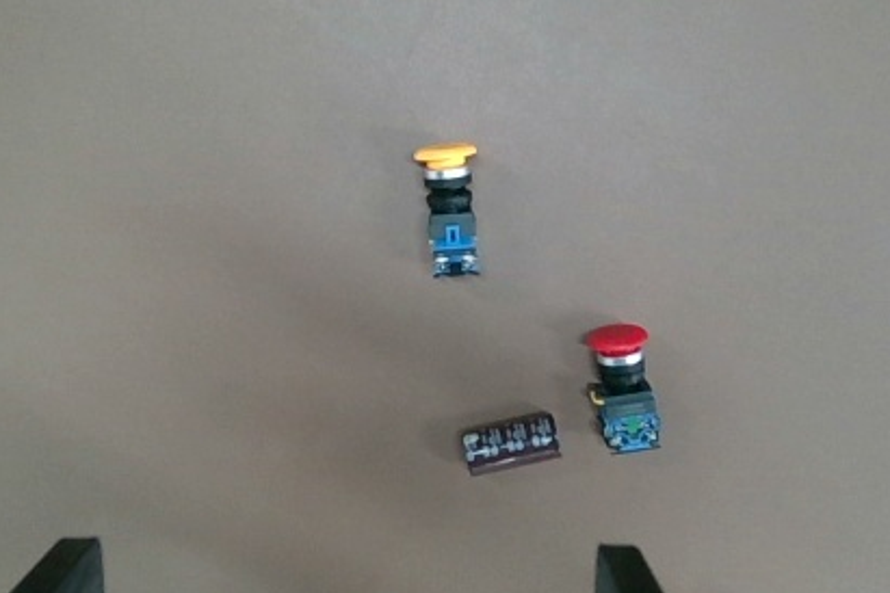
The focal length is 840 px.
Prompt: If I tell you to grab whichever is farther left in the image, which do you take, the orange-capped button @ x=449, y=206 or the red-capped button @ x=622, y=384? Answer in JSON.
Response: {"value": "the orange-capped button"}

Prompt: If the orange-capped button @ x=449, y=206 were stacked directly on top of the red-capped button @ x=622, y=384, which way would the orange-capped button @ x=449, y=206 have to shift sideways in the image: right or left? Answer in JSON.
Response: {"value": "right"}

